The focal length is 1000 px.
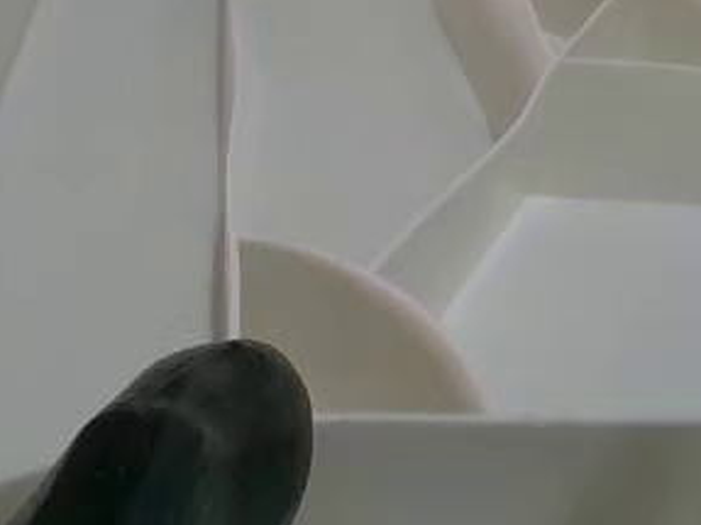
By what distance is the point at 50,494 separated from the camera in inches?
2.73

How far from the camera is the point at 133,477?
0.07 meters

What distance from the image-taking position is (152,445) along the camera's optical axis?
0.07 m

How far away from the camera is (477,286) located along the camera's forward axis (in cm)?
17.6

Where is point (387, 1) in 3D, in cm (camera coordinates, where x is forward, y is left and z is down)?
(27.9, -1.1, -7.2)

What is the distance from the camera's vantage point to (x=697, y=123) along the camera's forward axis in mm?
201

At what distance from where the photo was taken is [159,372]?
88mm

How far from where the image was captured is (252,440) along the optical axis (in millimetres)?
86

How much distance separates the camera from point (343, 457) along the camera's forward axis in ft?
0.35

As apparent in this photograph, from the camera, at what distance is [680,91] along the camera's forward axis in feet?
0.65
